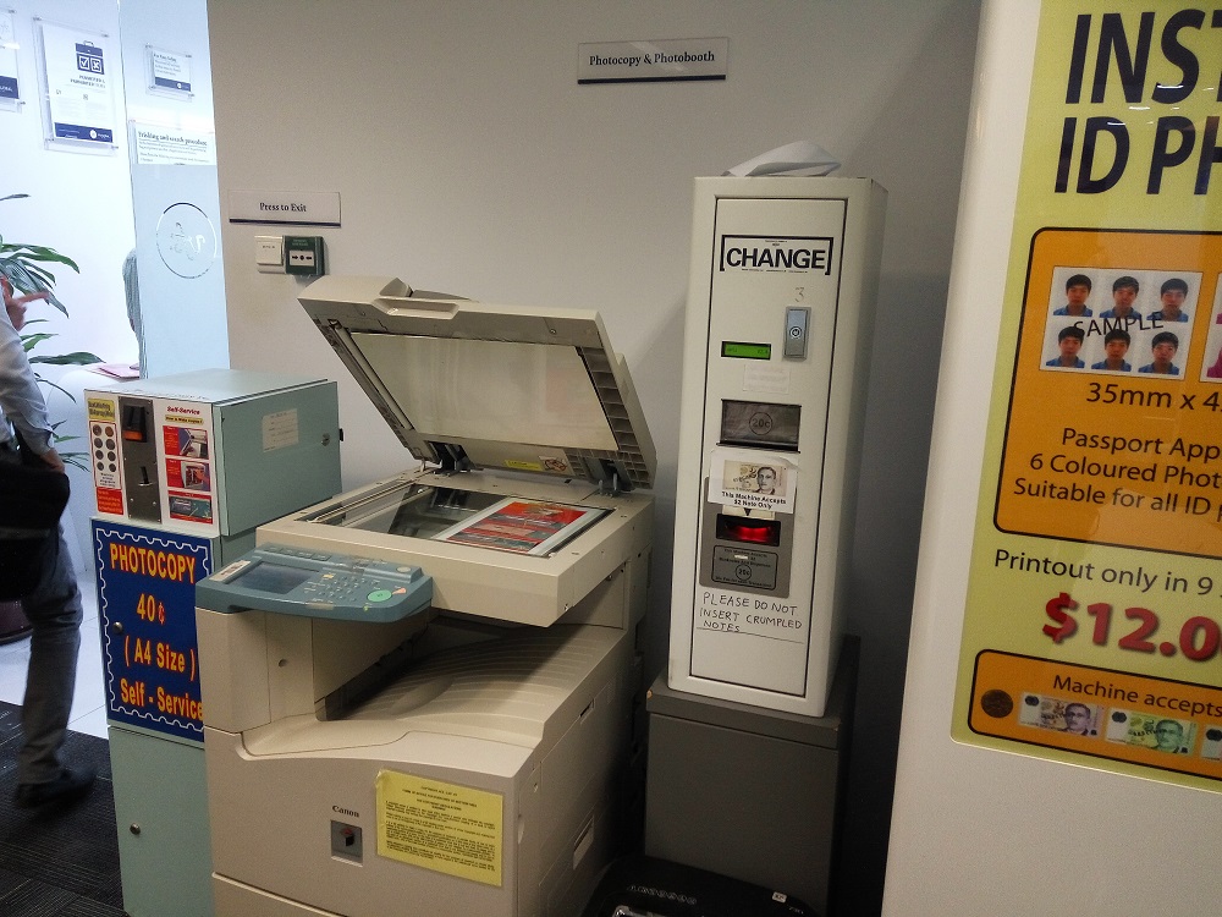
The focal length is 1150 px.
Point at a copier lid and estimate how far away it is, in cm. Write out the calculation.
Position in the image: (488, 379)
Endpoints: (300, 298), (651, 445)
Span in pixels = √((651 - 300)² + (445 - 298)²) = 381 px
Physical span ≈ 61.2 cm
Depth = focal length · physical span / span in pixels = 1150 · 61.2 / 381 = 184.7 cm
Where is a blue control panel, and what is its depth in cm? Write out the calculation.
Position in the image: (315, 586)
Endpoints: (201, 581), (430, 591)
Span in pixels = √((430 - 201)² + (591 - 581)²) = 229 px
Physical span ≈ 32.4 cm
Depth = focal length · physical span / span in pixels = 1150 · 32.4 / 229 = 162.7 cm
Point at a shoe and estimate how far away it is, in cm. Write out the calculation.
Position in the image: (55, 789)
Endpoints: (14, 801), (97, 775)
Span in pixels = √((97 - 14)² + (801 - 775)²) = 87 px
Physical span ≈ 18.8 cm
Depth = focal length · physical span / span in pixels = 1150 · 18.8 / 87 = 248.5 cm
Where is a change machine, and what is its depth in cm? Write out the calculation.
Position in the image: (770, 434)
Endpoints: (748, 702), (792, 177)
Span in pixels = √((792 - 748)² + (702 - 177)²) = 527 px
Physical span ≈ 74.5 cm
Depth = focal length · physical span / span in pixels = 1150 · 74.5 / 527 = 162.6 cm
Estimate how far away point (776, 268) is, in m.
1.59
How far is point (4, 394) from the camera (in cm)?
234.8
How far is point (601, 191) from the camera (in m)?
2.12
